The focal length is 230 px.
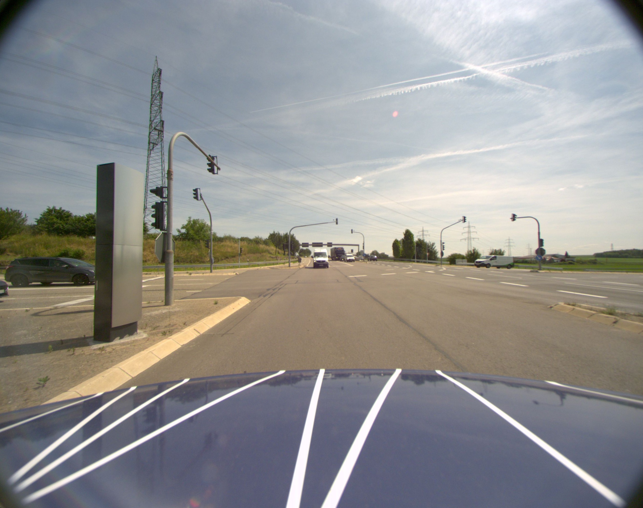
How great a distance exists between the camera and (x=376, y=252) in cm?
7289

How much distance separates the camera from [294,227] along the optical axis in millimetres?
30322

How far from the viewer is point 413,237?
63.9 meters

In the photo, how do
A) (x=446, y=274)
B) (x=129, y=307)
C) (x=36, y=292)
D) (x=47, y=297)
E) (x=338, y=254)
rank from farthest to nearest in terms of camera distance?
(x=338, y=254) → (x=446, y=274) → (x=36, y=292) → (x=47, y=297) → (x=129, y=307)

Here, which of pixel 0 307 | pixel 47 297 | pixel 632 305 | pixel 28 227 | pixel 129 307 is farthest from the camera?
pixel 28 227

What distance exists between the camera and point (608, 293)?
9588 mm

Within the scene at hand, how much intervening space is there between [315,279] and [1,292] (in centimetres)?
1362

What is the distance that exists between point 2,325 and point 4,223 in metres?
36.3

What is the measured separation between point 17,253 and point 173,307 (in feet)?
127

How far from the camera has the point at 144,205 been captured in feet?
177

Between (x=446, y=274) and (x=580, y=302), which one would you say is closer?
(x=580, y=302)

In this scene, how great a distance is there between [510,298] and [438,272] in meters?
13.5

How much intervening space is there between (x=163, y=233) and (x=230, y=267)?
2967cm

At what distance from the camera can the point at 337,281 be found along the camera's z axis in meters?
14.3

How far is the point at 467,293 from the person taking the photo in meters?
9.32

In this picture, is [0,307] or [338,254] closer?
[0,307]

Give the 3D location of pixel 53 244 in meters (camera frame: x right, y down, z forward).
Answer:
(-35.18, -1.54, 29.53)

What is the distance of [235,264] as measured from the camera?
1338 inches

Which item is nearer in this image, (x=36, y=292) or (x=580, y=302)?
(x=580, y=302)

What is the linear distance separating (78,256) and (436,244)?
64.3 metres

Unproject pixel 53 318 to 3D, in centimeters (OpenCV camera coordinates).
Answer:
(-708, 164, 594)

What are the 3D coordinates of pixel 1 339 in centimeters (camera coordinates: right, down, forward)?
(-628, 162, 442)

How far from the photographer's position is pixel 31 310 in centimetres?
770
